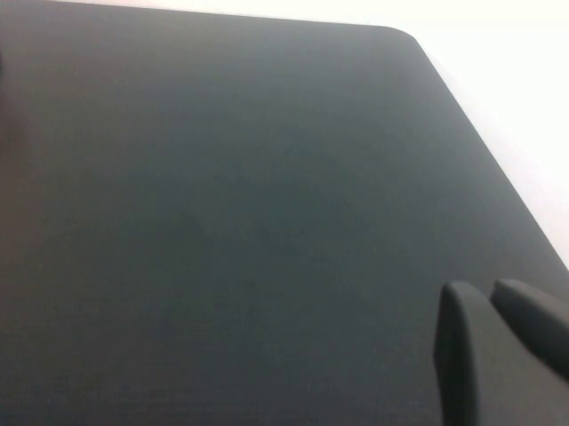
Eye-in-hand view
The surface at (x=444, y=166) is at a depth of 44.5 cm.
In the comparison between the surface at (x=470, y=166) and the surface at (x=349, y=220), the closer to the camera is the surface at (x=349, y=220).
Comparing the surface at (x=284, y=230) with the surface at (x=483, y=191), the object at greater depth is the surface at (x=483, y=191).
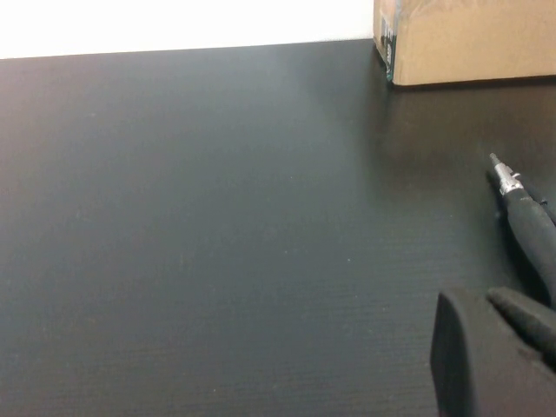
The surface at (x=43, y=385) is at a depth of 27.8 cm.
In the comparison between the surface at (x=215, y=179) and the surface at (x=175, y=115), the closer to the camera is the surface at (x=215, y=179).
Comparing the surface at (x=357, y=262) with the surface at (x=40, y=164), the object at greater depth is the surface at (x=40, y=164).
